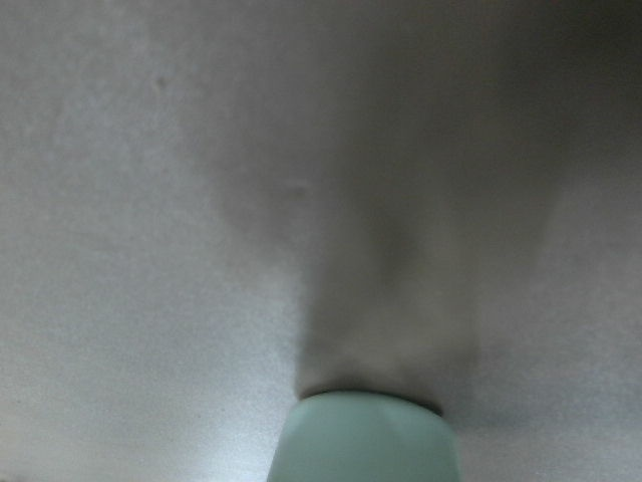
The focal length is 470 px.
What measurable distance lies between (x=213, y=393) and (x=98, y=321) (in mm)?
57

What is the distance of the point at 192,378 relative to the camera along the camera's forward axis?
0.526ft

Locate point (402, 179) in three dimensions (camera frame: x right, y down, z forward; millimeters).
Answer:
(12, -9, 67)

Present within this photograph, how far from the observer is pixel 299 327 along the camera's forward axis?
0.376ft

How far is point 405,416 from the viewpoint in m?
0.140

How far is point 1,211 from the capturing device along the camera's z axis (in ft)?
0.297

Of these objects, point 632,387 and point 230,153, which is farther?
point 632,387

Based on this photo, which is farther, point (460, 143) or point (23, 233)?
point (23, 233)

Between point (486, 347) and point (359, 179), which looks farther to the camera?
point (486, 347)

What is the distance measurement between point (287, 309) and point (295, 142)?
0.052 m

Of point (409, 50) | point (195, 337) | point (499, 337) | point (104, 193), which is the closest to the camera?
point (409, 50)

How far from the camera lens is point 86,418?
24.3cm

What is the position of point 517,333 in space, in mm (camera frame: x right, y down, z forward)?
(42, 19, 101)

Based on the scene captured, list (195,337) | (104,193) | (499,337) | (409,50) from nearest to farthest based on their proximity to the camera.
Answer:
(409,50)
(104,193)
(499,337)
(195,337)

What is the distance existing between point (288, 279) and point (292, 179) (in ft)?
0.100

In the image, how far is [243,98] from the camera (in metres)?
0.060

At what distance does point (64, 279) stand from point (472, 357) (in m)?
0.100

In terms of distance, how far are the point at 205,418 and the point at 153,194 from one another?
154mm

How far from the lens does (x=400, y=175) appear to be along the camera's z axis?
67 mm

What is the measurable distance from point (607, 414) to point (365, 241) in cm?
10.1

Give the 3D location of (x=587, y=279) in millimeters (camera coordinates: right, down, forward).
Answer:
(46, 6, 81)

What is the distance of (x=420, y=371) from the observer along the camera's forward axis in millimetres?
125

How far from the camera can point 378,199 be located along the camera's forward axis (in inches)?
2.82
